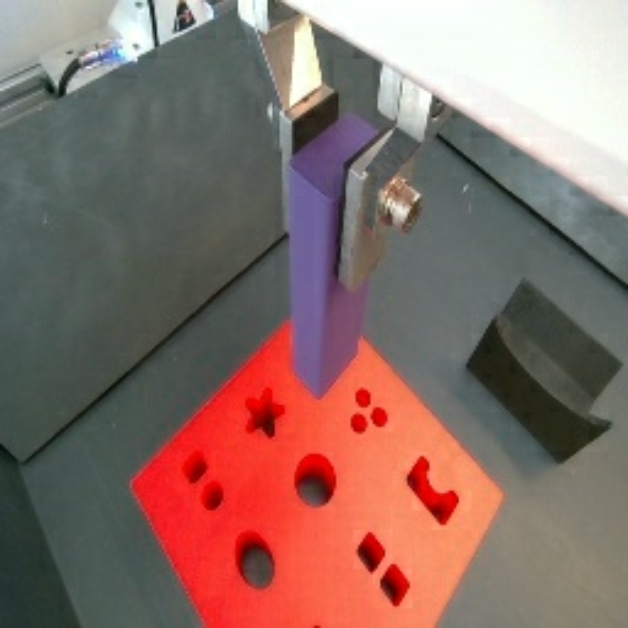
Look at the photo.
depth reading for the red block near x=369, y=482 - 13.1 inches
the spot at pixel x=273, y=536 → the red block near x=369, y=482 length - 3.5 inches
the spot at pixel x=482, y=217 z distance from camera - 21.5 inches
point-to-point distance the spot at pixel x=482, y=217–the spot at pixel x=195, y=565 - 19.3 inches
